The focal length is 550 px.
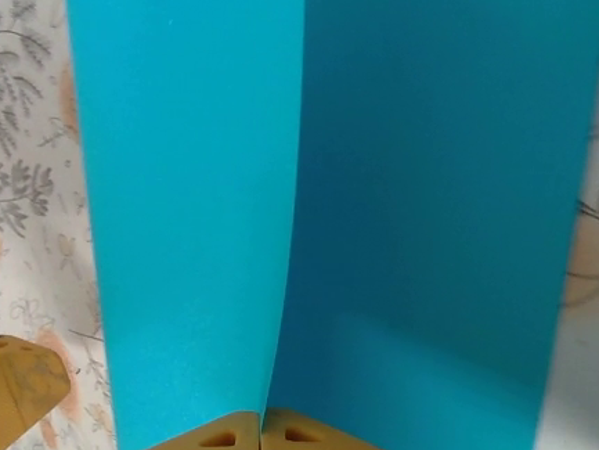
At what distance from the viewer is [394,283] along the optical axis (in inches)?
4.19

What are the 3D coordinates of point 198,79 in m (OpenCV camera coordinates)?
(-0.023, -0.033, 0.125)

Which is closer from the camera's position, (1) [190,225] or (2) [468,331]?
(2) [468,331]

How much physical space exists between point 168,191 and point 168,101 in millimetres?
24

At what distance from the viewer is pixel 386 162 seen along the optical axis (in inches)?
4.05

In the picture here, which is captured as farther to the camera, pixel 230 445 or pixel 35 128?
pixel 35 128

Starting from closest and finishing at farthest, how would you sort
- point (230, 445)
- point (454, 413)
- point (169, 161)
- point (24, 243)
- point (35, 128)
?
point (230, 445) → point (454, 413) → point (169, 161) → point (35, 128) → point (24, 243)

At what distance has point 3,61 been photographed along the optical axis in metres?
0.218

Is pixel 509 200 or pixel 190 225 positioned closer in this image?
pixel 509 200

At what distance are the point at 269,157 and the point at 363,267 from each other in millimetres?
31

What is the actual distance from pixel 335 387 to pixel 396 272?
0.034m

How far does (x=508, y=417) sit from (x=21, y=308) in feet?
0.820

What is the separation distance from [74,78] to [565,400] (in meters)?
0.163

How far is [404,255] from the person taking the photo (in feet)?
0.341

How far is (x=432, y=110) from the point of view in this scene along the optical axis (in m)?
0.095

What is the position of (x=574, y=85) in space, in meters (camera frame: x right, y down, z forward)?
(0.039, -0.020, 0.080)

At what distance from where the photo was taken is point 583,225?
0.084 metres

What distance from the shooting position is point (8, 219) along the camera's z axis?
0.835 feet

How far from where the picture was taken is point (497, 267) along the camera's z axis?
0.305ft

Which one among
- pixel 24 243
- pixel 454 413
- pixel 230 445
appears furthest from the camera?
pixel 24 243

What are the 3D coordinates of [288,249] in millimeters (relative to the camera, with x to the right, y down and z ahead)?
(-3, 6, 121)

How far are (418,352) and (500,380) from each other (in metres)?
0.016

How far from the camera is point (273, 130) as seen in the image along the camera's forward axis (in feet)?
0.379
